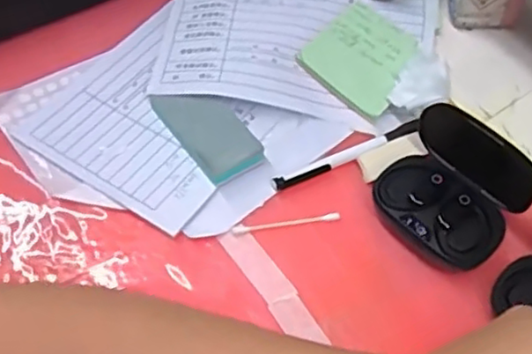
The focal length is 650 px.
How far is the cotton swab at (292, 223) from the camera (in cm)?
43.0
